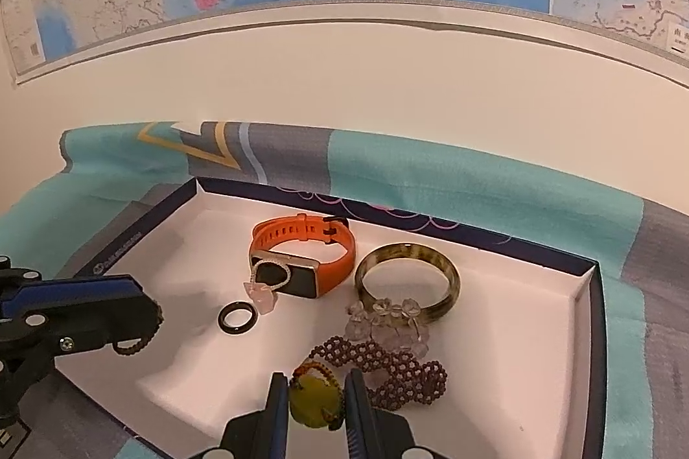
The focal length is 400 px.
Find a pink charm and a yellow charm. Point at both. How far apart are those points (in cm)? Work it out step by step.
Pink charm: at (262, 296), depth ≈ 22.7 cm
Yellow charm: at (316, 401), depth ≈ 12.0 cm
Offset in the image plane ≈ 4.3 cm
Depth offset = 22.7 - 12.0 = 10.7 cm
Straight-line distance = sqrt(offset in the image plane^2 + depth offset^2) = sqrt(4.3^2 + 10.7^2) = 11.5 cm
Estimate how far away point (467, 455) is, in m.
0.16
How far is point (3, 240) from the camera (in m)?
0.34
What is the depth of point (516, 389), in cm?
17.5
